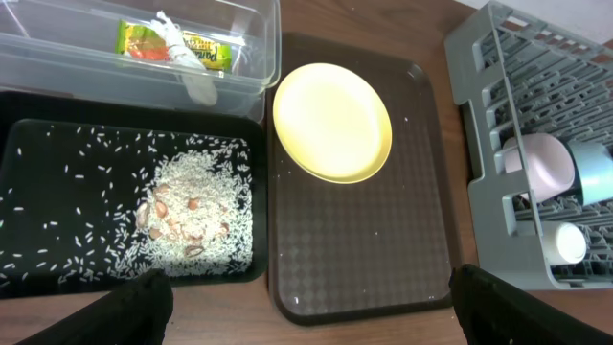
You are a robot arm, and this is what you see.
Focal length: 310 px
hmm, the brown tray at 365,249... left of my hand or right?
Right.
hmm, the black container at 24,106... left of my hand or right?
Left.
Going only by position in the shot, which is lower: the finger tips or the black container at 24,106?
The finger tips.
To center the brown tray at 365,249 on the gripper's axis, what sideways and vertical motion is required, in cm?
7.7 cm to the right, 20.7 cm down.
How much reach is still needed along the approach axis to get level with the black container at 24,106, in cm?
23.3 cm.
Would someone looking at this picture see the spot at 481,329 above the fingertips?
No.
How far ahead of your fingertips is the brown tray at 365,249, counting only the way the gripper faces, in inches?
10.3 in.
